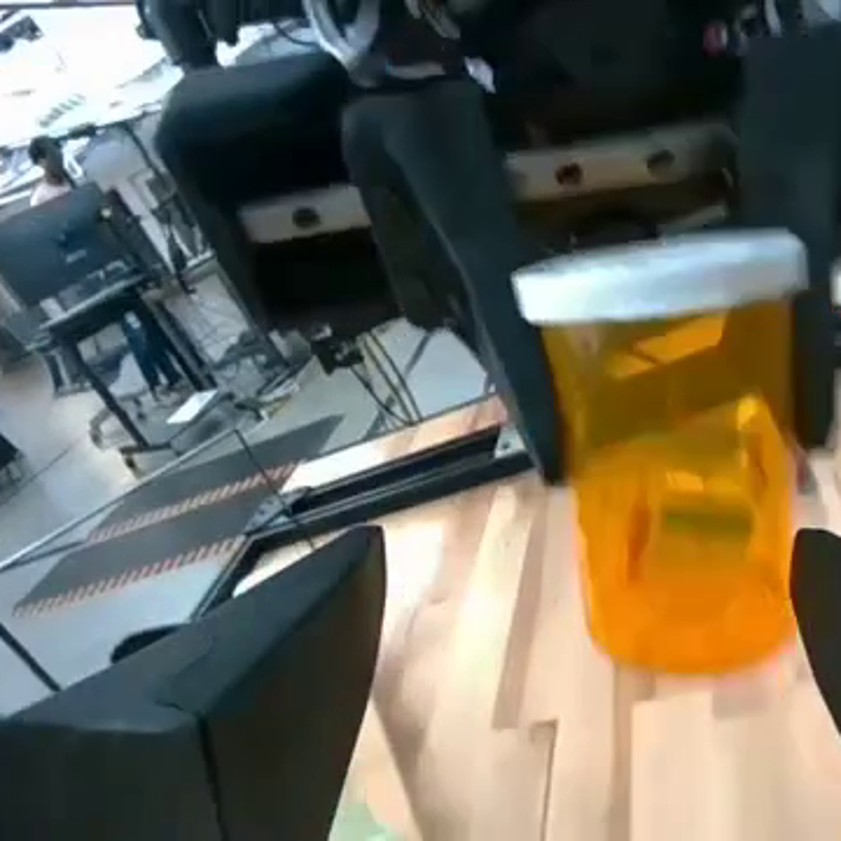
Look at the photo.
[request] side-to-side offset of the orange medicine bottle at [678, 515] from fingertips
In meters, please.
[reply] Probably 0.014 meters right.
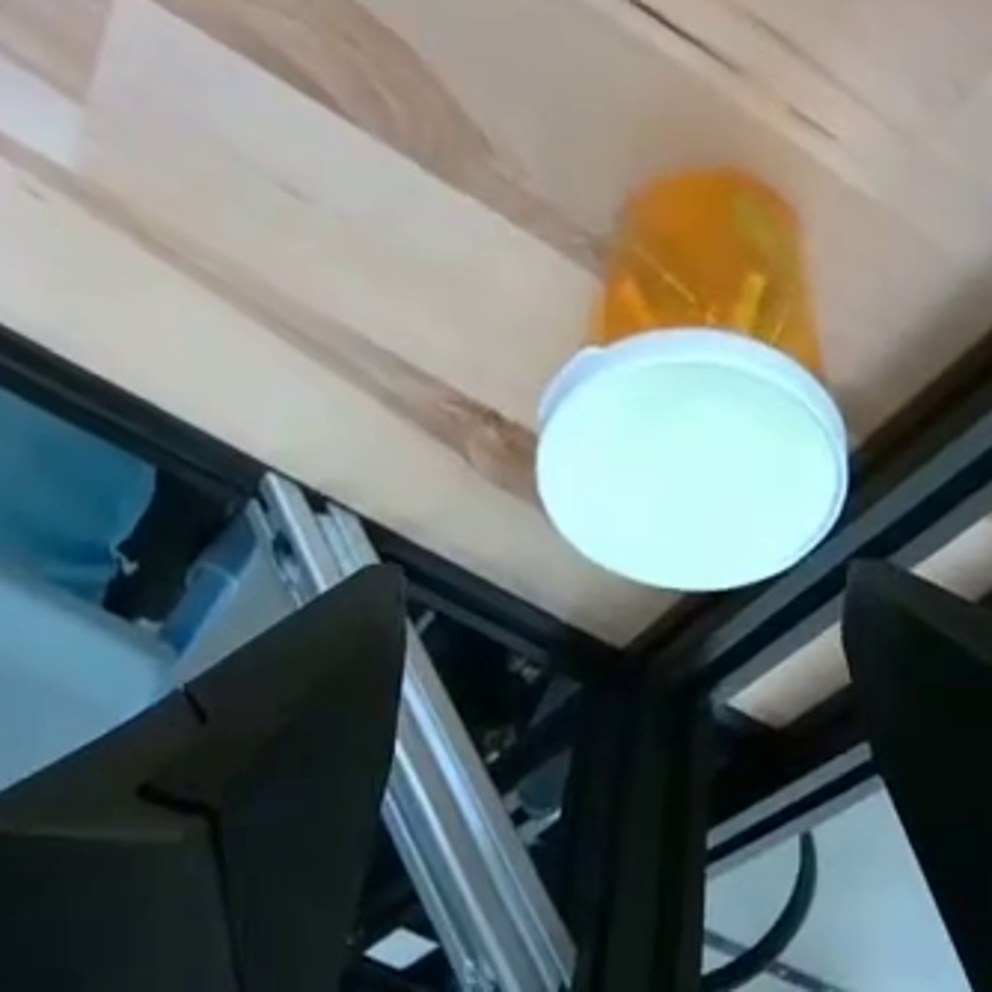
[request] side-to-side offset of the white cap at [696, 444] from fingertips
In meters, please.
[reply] Probably 0.010 meters right.
